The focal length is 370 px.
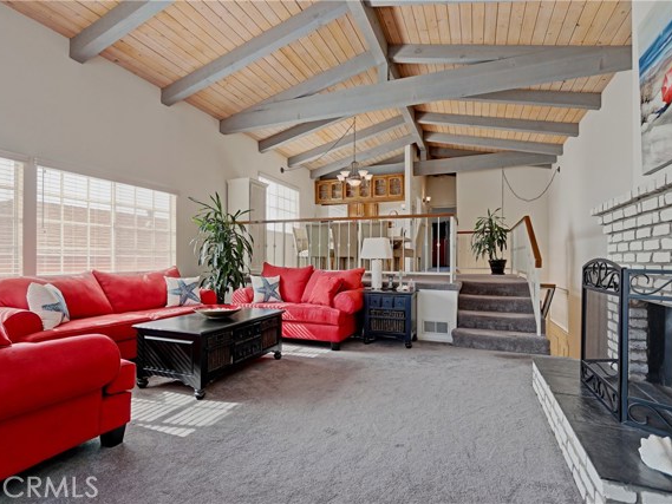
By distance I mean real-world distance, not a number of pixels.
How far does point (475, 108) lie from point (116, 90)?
5.45 m

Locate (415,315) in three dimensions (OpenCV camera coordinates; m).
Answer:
(1.04, 0.84, 4.95)

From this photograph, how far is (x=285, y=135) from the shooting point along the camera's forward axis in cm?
730

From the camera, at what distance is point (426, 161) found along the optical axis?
9.48 m

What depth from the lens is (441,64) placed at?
16.9ft

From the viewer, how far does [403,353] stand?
4.20 metres

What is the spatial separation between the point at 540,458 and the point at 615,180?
12.8 feet

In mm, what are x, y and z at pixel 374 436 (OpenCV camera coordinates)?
(230, 1095, 2227)

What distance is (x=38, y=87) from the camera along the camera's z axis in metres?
3.67

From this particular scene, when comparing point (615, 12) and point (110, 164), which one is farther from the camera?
point (110, 164)

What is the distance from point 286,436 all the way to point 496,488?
114cm

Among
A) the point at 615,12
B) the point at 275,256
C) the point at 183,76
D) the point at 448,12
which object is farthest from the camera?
the point at 275,256

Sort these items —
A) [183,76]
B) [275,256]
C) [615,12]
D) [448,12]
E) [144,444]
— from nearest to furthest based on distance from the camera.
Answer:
1. [144,444]
2. [615,12]
3. [448,12]
4. [183,76]
5. [275,256]

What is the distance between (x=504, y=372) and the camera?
11.5ft

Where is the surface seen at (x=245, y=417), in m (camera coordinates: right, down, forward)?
(-0.61, 1.10, 2.48)

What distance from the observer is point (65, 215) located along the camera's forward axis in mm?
4073

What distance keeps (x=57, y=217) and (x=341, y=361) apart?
11.3 ft

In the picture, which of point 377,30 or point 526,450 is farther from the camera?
point 377,30

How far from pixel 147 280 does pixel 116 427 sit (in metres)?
2.64

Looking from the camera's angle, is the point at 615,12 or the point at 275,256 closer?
the point at 615,12

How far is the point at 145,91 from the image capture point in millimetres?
4905

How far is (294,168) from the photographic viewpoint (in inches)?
349

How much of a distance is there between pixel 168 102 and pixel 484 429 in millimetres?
5354
